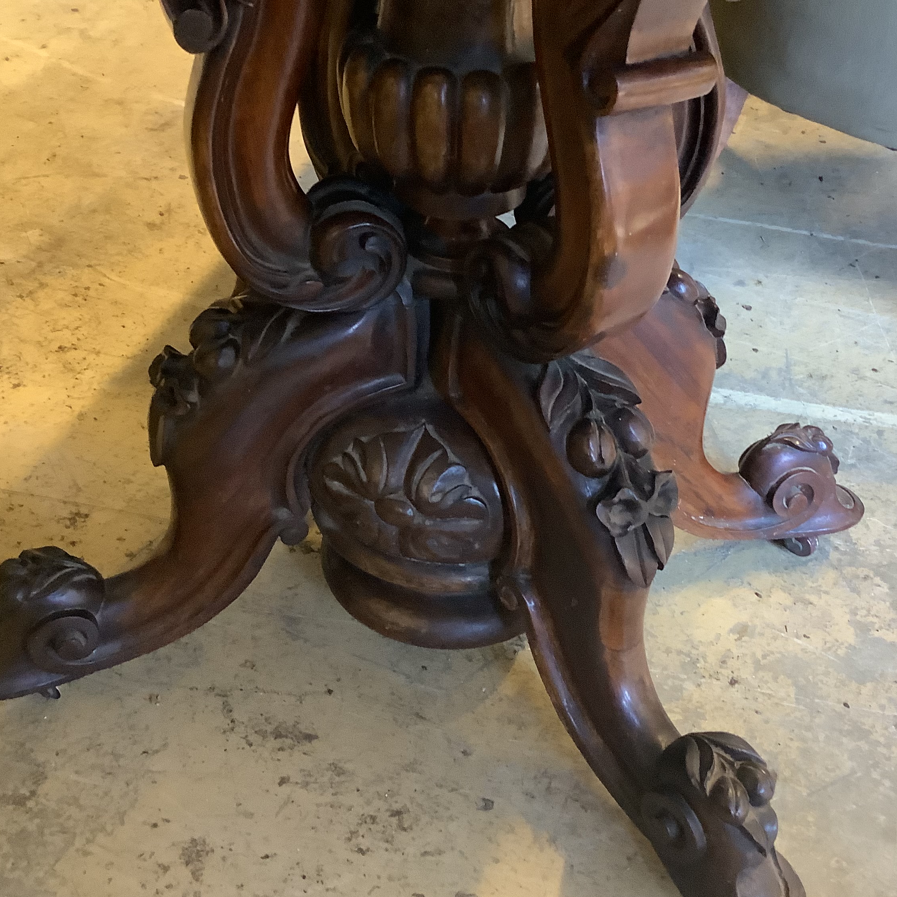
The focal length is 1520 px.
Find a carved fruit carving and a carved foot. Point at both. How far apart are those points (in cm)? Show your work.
Carved fruit carving: at (614, 458), depth ~ 83.9 cm
Carved foot: at (602, 614), depth ~ 87.9 cm
Offset in the image plane ~ 9.0 cm
Depth offset = 87.9 - 83.9 = 4.0 cm
Total distance = sqrt(offset in the image plane**2 + depth offset**2) = sqrt(9.0**2 + 4.0**2) = 9.8 cm
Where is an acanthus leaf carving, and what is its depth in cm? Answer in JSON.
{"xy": [408, 496], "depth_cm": 89.3}
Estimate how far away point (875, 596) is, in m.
1.087
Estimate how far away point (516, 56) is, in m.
0.791
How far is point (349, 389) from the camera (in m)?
0.883
